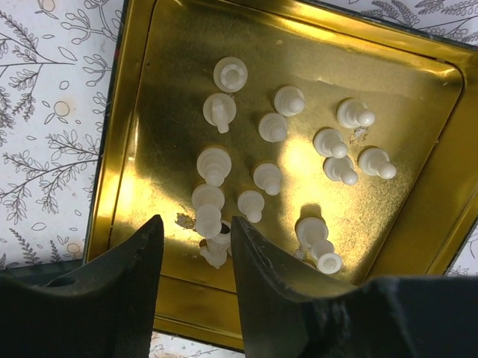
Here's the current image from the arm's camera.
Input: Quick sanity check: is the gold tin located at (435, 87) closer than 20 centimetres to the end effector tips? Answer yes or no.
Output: Yes.
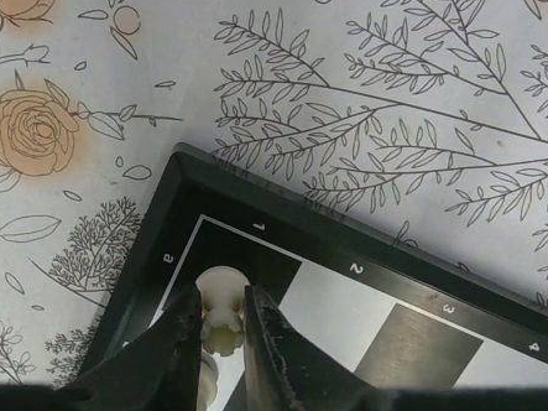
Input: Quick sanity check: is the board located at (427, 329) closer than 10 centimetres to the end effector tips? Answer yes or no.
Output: Yes.
